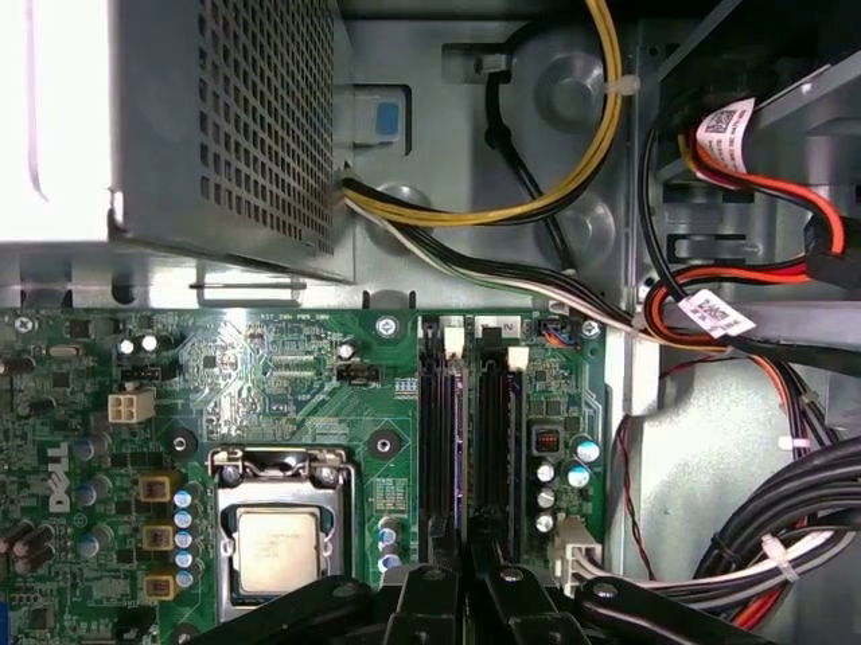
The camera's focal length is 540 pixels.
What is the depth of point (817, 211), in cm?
11.8
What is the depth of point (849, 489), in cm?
13.5
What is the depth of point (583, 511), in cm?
19.0
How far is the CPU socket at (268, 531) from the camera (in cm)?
19.5
